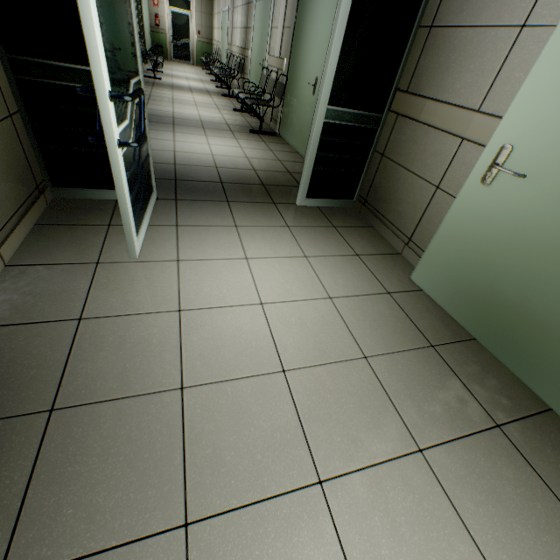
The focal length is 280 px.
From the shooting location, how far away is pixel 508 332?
167 centimetres

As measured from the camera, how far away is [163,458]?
1.08 m

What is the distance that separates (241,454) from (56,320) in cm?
117

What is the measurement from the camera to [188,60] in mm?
14453

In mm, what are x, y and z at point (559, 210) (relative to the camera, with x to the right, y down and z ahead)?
(1392, -346, 1395)

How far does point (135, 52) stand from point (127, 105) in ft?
1.71

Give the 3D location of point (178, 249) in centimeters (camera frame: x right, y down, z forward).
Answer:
(-77, -23, 211)

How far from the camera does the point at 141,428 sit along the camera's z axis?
114cm

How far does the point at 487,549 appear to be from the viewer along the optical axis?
3.37ft

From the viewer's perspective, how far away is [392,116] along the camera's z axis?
8.79 ft

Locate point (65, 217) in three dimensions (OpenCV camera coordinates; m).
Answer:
(-1.68, -0.49, 2.19)

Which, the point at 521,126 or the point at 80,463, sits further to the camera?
the point at 521,126

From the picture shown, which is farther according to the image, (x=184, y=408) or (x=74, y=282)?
(x=74, y=282)

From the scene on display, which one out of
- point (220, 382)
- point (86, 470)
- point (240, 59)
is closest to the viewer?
point (86, 470)

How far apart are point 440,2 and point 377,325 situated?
8.21ft

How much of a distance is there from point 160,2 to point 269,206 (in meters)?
16.3

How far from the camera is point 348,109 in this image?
2.61 metres

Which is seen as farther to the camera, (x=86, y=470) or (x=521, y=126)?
(x=521, y=126)

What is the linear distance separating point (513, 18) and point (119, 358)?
2954 millimetres

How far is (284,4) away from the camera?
4949mm

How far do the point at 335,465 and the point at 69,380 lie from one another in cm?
121

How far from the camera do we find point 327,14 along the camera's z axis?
143 inches

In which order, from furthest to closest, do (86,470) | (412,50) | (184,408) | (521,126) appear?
(412,50)
(521,126)
(184,408)
(86,470)
